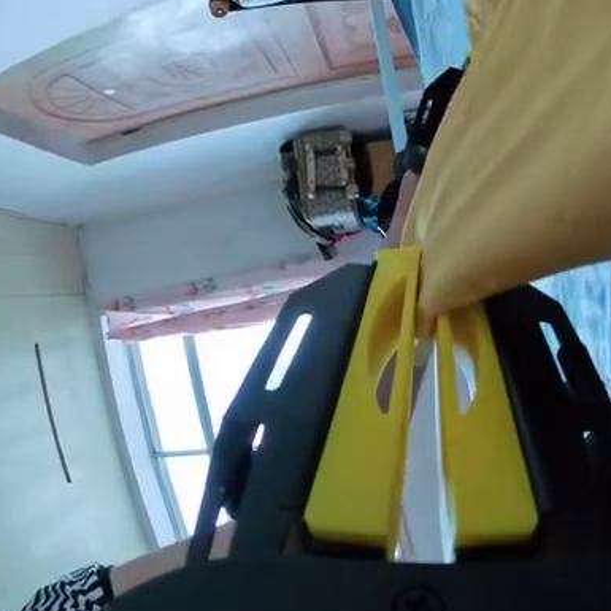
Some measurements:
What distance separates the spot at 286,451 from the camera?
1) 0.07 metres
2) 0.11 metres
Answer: 1
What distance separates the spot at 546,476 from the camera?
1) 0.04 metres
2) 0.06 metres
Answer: 2
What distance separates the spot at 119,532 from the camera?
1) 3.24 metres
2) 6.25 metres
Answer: 1
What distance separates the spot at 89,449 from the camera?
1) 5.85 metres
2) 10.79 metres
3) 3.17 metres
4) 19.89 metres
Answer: 3
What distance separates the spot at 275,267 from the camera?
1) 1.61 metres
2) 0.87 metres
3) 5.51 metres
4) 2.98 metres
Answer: 4
